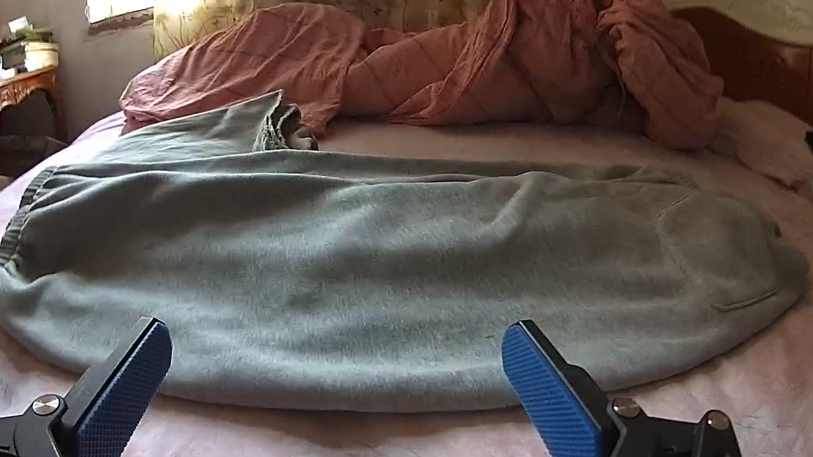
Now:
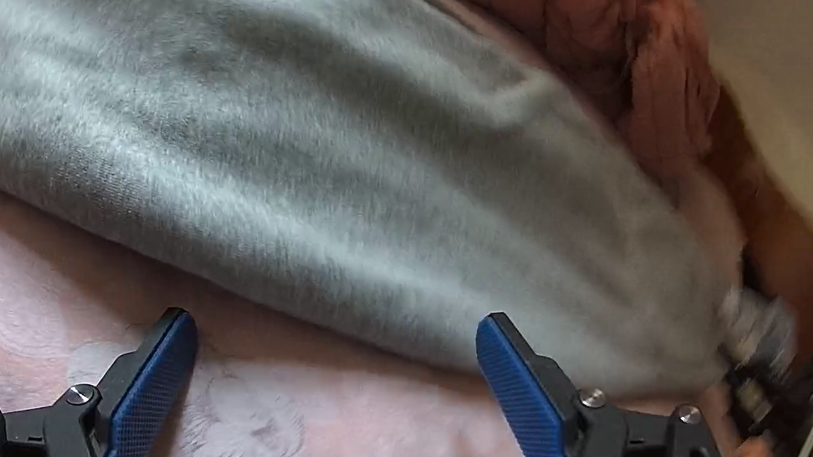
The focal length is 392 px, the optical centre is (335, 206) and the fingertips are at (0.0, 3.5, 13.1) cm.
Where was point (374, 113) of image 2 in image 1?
[416, 282]
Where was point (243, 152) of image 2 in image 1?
[347, 341]
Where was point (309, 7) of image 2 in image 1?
[348, 236]
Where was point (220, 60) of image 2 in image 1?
[312, 295]
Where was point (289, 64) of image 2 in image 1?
[352, 279]
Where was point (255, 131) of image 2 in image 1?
[349, 327]
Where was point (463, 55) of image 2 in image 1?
[462, 204]
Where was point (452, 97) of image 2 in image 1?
[463, 240]
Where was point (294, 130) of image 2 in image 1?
[371, 316]
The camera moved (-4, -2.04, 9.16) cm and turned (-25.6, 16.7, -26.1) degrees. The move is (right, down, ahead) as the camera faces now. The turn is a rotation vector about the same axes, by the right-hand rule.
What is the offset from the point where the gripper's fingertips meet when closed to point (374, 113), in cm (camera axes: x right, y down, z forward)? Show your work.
Same point in image 1: (416, 282)
Lens distortion: small
Corrected for the turn = (416, 282) rotated by (25.6, -16.7, 26.1) degrees = (301, 111)
Parallax in x = 301 - 374 = -73 px
Pixels from centre = 301 - 335 = -34 px
Depth = (focal length · move right - pixels from centre · move ahead) / parallax = (392 · (-4) - (-34) · 9.16) / (-73) = (-1568 - (-311.44)) / (-73) = -1256.56 / (-73) = 17.2 cm
Right of the camera = (x - centre x) · depth / focal length = (374 - 335) · 17.2 / 392 = 1.7 cm
Down from the camera = (y - centre y) · depth / focal length = (113 - 206) · 17.2 / 392 = -4.1 cm
From the fingertips = (right, down, depth) - fingertips = (1.7, -4.1, 17.2) - (0.0, 3.5, 13.1) = (1.7, -7.6, 4.1) cm
Would the fingertips close on that exact spot? no
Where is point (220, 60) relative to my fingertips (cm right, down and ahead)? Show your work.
Same point in image 1: (312, 295)
Lens distortion: too large to triangulate
Depth by eye ≈ 15.3 cm
Right of the camera ≈ -4.9 cm
Down from the camera ≈ -6.2 cm
From the fingertips = (right, down, depth) - fingertips = (-4.9, -6.2, 15.3) - (0.0, 3.5, 13.1) = (-4.9, -9.7, 2.2) cm
Would the fingertips close on that exact spot? no
